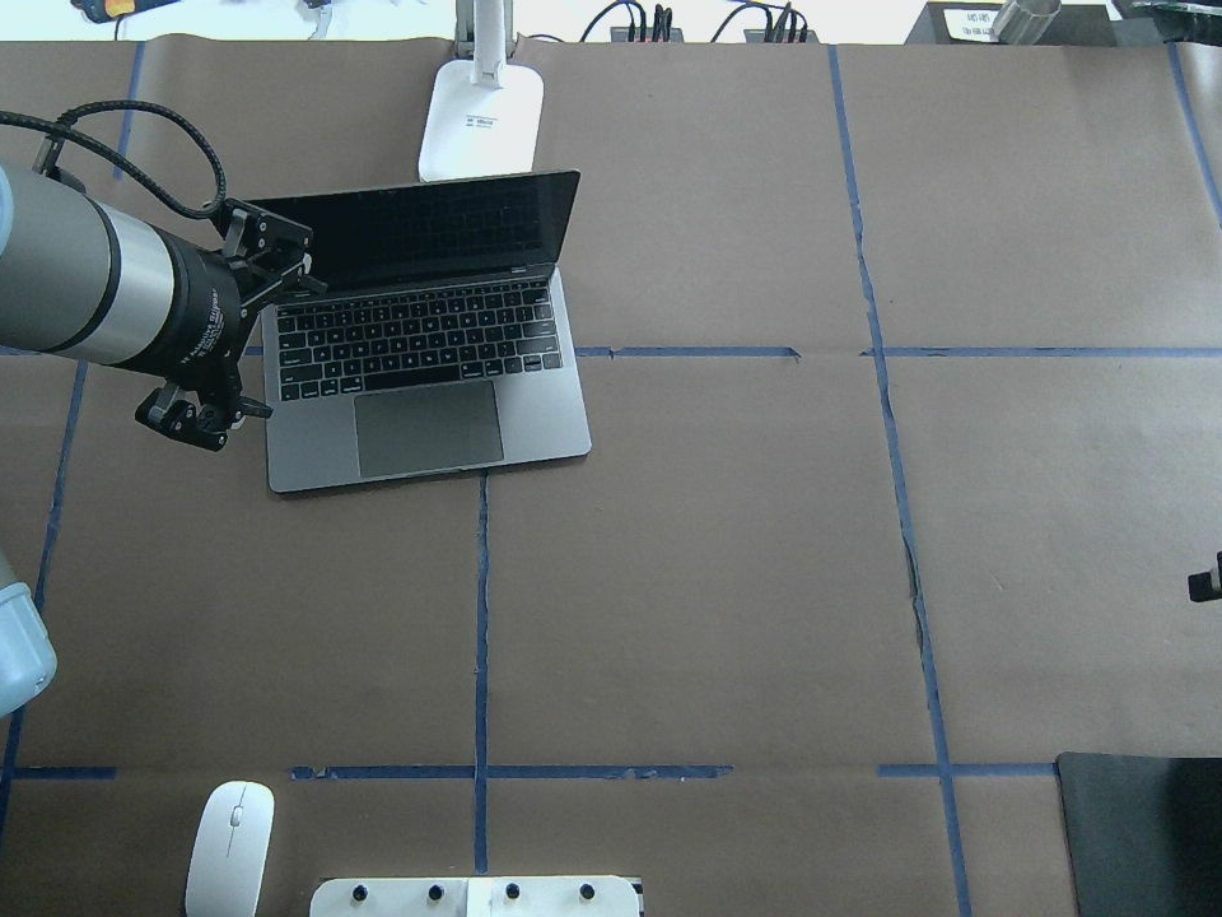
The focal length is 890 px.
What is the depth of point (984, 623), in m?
0.799
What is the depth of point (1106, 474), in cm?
85.7
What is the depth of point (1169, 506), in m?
0.845
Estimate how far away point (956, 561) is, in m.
0.824
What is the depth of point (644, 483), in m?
0.853
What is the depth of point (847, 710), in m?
0.780
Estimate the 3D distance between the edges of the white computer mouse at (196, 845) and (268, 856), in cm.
5.8
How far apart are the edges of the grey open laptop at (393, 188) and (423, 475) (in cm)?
30.6
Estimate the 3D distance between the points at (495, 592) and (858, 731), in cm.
33.7
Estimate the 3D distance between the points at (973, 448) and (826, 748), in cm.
32.7
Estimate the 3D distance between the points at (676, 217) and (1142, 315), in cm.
49.0
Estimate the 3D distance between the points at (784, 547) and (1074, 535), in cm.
27.4
